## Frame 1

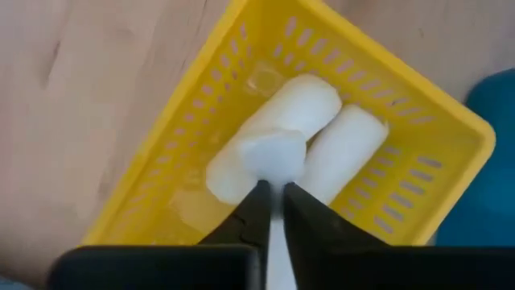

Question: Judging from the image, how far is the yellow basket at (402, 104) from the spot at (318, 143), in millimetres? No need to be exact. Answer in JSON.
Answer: {"value_mm": 41}

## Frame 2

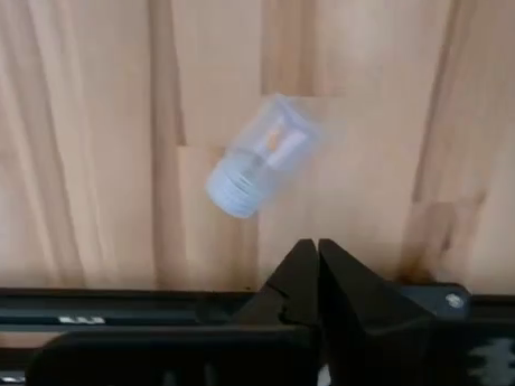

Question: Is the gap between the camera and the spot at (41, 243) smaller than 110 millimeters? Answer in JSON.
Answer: {"value": false}

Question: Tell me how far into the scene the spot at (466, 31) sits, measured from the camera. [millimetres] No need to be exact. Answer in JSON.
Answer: {"value_mm": 176}

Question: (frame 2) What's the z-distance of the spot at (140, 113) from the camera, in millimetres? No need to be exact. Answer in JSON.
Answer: {"value_mm": 201}

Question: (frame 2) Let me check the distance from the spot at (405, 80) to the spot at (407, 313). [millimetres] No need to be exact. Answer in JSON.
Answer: {"value_mm": 157}

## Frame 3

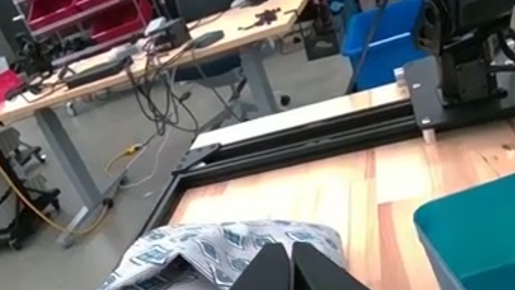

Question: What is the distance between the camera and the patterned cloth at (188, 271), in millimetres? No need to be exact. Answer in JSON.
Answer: {"value_mm": 286}

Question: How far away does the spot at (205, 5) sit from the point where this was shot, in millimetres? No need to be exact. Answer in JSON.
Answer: {"value_mm": 2728}

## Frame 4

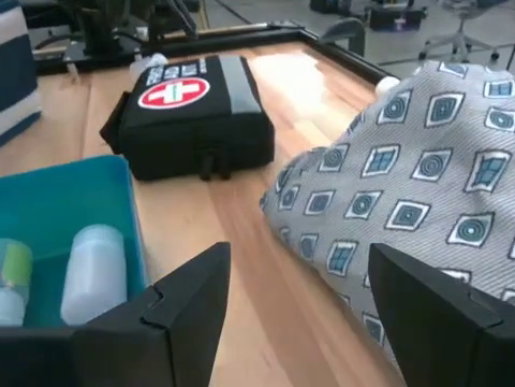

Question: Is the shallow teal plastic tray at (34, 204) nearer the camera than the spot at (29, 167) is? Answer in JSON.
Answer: {"value": true}

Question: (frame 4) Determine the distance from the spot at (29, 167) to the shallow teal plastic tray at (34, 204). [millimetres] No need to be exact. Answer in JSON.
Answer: {"value_mm": 152}

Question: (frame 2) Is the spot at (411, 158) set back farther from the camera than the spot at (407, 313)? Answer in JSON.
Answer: {"value": true}

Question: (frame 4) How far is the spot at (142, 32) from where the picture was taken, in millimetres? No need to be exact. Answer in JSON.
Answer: {"value_mm": 650}

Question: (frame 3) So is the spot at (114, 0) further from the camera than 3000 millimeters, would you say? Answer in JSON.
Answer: {"value": true}

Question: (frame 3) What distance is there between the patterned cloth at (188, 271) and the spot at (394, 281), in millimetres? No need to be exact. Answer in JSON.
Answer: {"value_mm": 175}

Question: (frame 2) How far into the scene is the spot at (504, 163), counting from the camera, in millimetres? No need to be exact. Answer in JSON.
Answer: {"value_mm": 200}

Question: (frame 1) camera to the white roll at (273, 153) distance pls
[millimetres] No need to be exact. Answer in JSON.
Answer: {"value_mm": 112}

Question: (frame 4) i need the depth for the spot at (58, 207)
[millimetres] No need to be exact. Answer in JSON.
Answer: {"value_mm": 245}

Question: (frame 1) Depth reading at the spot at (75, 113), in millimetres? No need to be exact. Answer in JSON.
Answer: {"value_mm": 152}

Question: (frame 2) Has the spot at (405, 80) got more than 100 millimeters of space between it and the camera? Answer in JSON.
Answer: {"value": true}

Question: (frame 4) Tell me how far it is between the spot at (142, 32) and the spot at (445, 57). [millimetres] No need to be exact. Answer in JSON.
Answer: {"value_mm": 3173}

